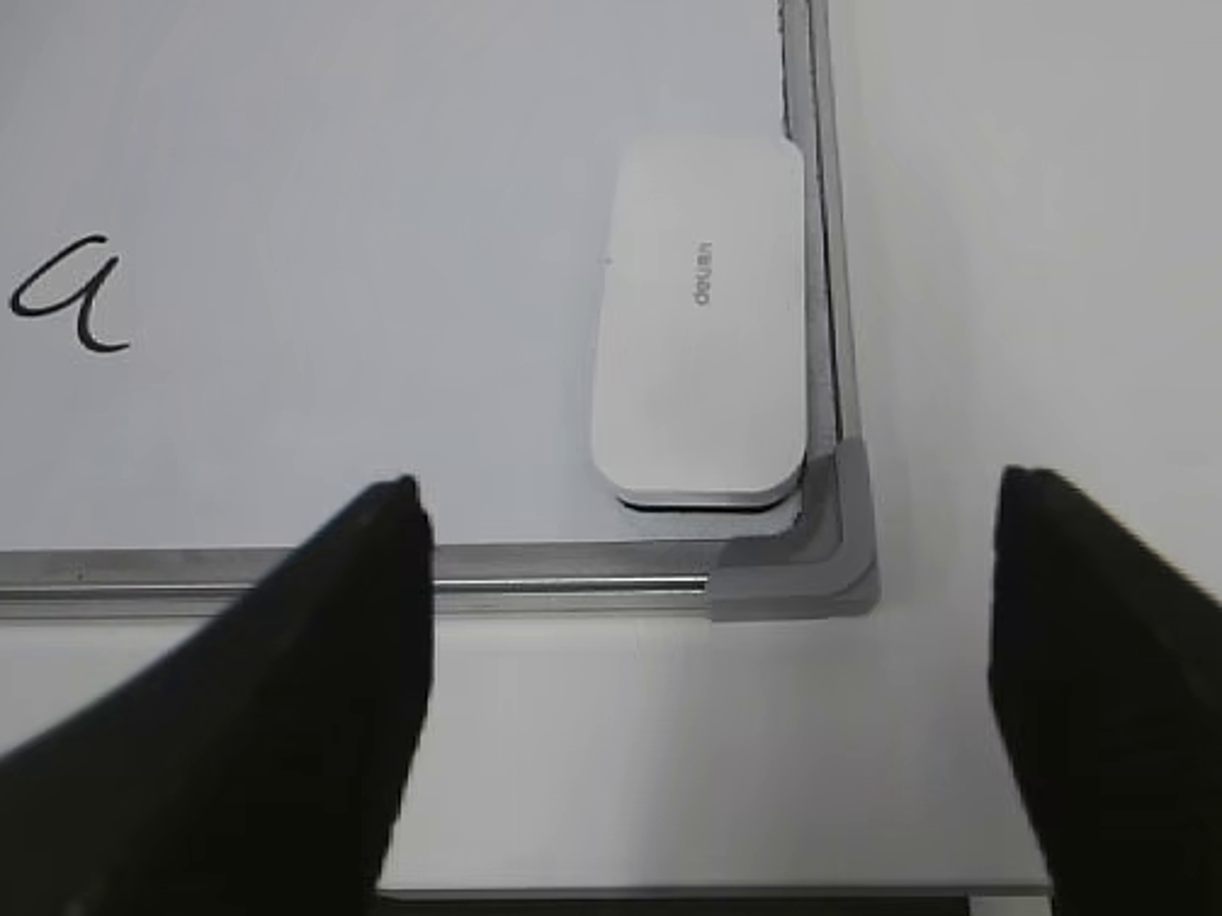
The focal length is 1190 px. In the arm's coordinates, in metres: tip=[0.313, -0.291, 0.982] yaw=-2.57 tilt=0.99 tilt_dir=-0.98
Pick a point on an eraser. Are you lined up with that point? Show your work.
Eraser: pixel (703, 317)
Going straight down, the gripper lands at: (717, 855)
Error right in the picture ≈ -0.001 m
Error up in the picture ≈ 0.137 m
Picture right, in the arm's axes = (cos(yaw), sin(yaw)) = (cos(-2.57), sin(-2.57)) = (-0.841, -0.541)
Picture up, in the arm's axes = (-sin(yaw), cos(yaw)) = (0.541, -0.841)
Move = error right · picture right + error up · picture up = -0.001 · (-0.841, -0.541) + 0.137 · (0.541, -0.841) = (0.075, -0.115) m
New position = tip + move = (0.313, -0.291) + (0.075, -0.115) = (0.388, -0.406) m
Distance to move = √(0.075² + (-0.115)²) = 0.137 m
Lined up (within 0.02 m)? 0.137 ≥ 0.02, so no
